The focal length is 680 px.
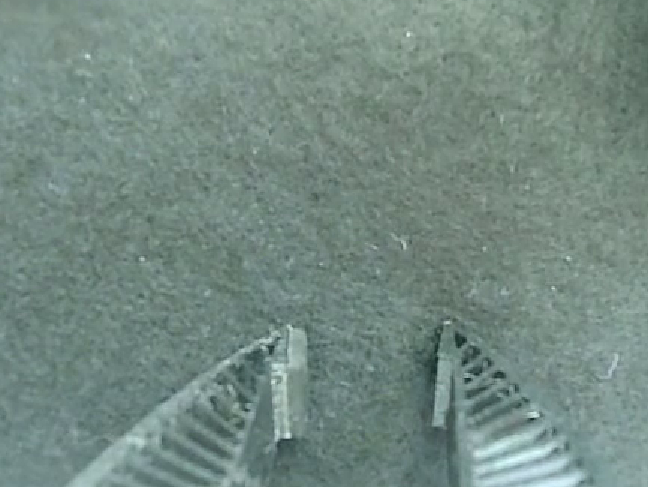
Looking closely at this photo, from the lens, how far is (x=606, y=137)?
13.4 cm

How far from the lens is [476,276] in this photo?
0.134 meters

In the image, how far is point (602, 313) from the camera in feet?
0.441

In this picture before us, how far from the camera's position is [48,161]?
0.434 ft

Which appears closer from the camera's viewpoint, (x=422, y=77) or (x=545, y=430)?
(x=545, y=430)

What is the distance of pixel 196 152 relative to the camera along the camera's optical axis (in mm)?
132

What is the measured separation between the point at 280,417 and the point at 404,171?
0.171 feet

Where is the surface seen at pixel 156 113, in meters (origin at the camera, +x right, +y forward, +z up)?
(-0.033, 0.132, 0.025)

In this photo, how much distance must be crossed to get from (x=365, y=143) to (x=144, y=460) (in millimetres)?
70

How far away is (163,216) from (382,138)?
0.045 m

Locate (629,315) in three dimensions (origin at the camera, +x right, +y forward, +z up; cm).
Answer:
(6.0, 13.5, -1.4)

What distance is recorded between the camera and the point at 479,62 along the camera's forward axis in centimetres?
13.3

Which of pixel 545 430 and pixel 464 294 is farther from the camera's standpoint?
pixel 464 294

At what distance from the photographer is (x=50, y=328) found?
132 millimetres

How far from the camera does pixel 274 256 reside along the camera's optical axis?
0.133 m

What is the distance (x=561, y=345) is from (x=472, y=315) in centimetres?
1.9

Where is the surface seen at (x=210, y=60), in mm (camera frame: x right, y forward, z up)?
(-22, 132, 36)

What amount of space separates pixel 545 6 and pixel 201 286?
0.287 feet

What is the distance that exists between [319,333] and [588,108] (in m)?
0.069

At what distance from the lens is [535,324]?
0.439 feet
